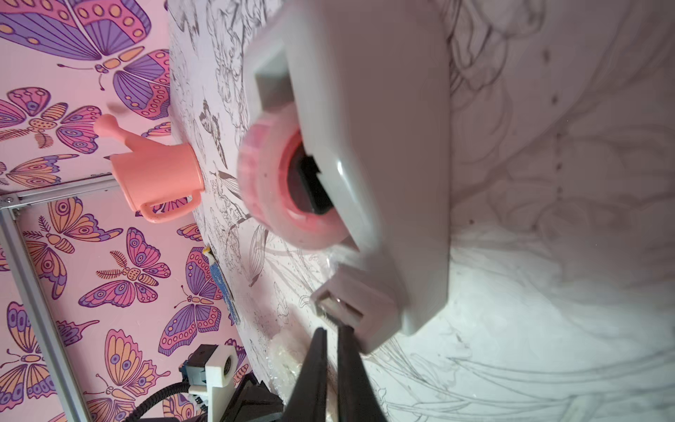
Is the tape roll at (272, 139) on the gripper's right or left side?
left

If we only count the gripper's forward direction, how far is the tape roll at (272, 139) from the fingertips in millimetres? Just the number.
6

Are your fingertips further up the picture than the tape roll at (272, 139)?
no

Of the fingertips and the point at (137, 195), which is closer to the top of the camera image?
the point at (137, 195)

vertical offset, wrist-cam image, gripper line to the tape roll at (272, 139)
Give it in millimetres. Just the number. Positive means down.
-74

